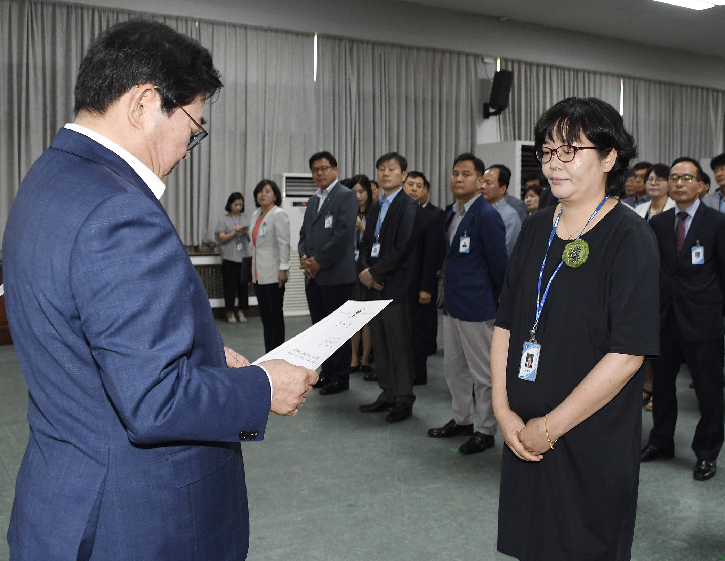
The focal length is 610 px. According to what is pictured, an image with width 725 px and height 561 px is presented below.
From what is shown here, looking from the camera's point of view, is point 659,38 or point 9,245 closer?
point 9,245

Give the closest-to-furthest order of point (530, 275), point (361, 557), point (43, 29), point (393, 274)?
point (530, 275)
point (361, 557)
point (393, 274)
point (43, 29)

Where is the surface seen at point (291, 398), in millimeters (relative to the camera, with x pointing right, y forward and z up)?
(-118, 1018, -197)

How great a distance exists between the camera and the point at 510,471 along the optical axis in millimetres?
1517

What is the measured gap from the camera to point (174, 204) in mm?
7332

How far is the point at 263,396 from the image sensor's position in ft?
3.18

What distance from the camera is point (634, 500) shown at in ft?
4.78

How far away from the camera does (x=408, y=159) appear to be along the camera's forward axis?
338 inches

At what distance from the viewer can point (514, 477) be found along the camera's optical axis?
4.92 ft

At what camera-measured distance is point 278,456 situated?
3260 mm

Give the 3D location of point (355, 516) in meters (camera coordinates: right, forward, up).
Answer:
(-0.03, 2.56, -0.99)

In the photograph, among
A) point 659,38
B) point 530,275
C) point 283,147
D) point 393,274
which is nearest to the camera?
point 530,275

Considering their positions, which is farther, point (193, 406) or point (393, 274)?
point (393, 274)

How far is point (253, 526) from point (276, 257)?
9.12ft

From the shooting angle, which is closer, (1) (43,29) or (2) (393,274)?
(2) (393,274)

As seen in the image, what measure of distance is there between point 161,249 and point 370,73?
25.8 ft

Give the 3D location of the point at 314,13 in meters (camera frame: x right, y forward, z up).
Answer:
(-0.61, 7.76, 3.40)

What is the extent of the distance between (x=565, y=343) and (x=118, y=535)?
99 cm

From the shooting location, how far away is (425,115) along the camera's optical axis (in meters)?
8.69

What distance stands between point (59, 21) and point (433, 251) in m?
5.04

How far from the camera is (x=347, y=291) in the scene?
458 cm

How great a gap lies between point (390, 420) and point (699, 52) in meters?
10.0

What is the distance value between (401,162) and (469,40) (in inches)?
223
